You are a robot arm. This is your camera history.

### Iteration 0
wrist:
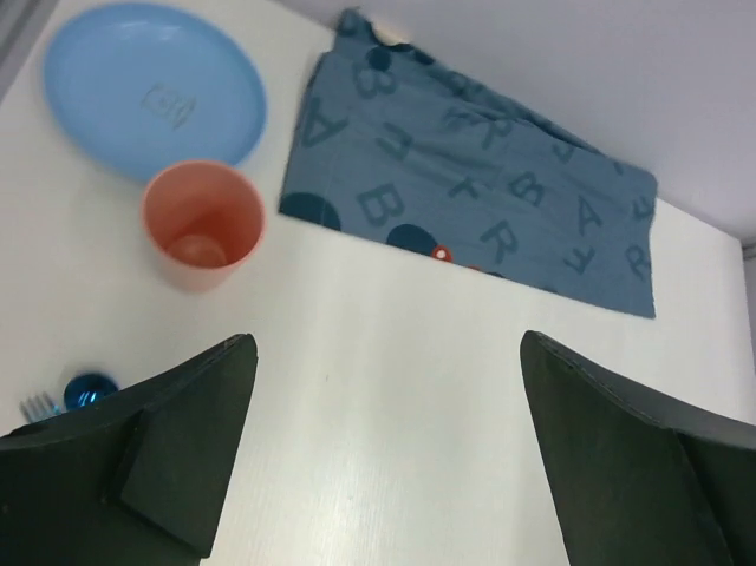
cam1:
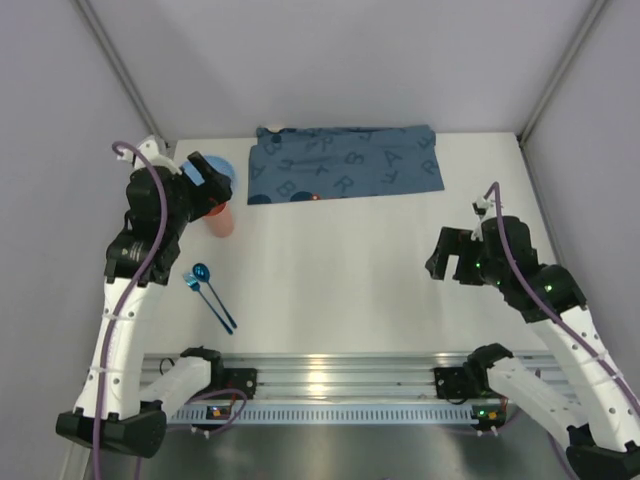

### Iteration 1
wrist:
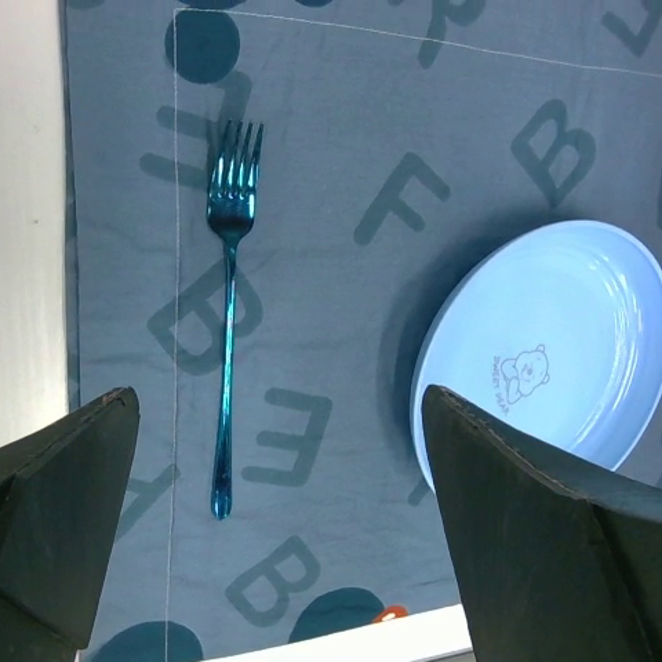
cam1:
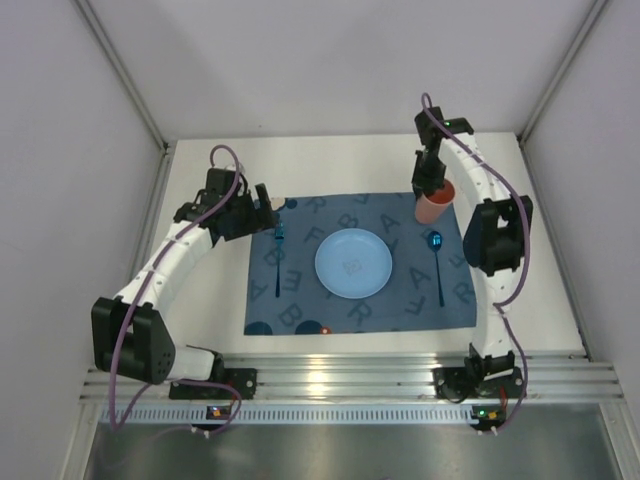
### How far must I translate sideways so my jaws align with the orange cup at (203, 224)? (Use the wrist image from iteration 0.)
left: 17.4 cm

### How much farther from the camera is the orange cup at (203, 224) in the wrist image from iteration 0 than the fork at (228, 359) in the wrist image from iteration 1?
15.1 cm

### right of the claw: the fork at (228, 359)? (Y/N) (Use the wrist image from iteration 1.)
N

